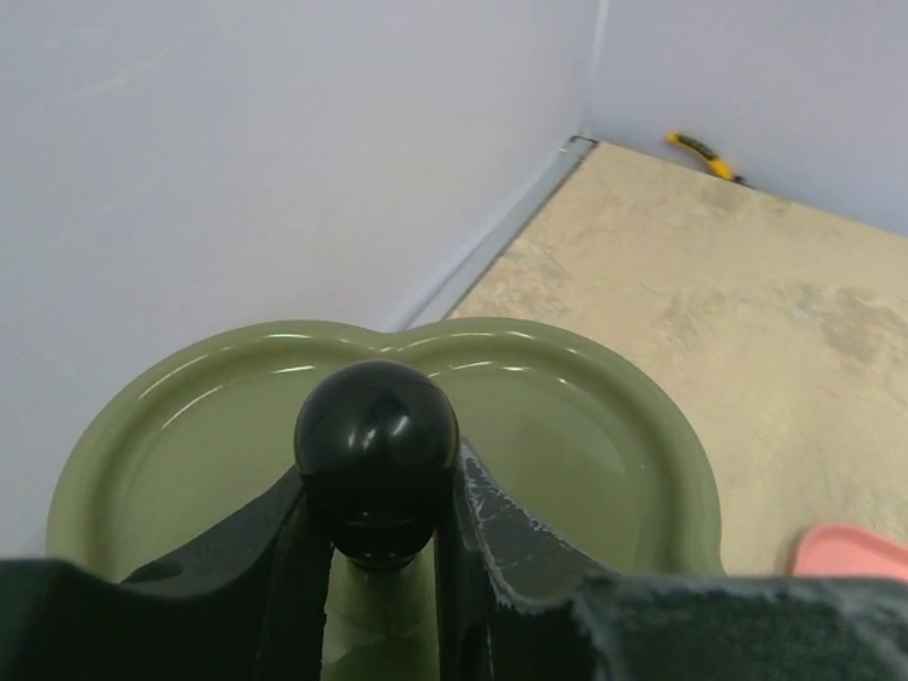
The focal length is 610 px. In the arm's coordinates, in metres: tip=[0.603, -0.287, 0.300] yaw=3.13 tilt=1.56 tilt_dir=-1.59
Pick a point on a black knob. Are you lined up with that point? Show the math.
Black knob: at (378, 426)
Spot straight below the gripper: (394, 449)
Offset right in the picture ≈ 0.001 m
Offset up in the picture ≈ -0.020 m (measured in the arm's xy plane; from this camera angle, the point appears above the landing spot)
Picture right, in the arm's axes = (cos(yaw), sin(yaw)) = (cos(3.13), sin(3.13)) = (-1.000, 0.012)
Picture up, in the arm's axes = (-sin(yaw), cos(yaw)) = (-0.012, -1.000)
Move = offset right × picture right + offset up × picture up = 0.001 × (-1.000, 0.012) + (-0.020) × (-0.012, -1.000) = (-0.001, 0.020) m
Goal = tip + move = (0.603, -0.287) + (-0.001, 0.020) = (0.602, -0.267) m
Length of the move = √((-0.001)² + 0.020²) = 0.02002 m
Lined up (within 0.02 m)? 0.02002 ≥ 0.02, so no
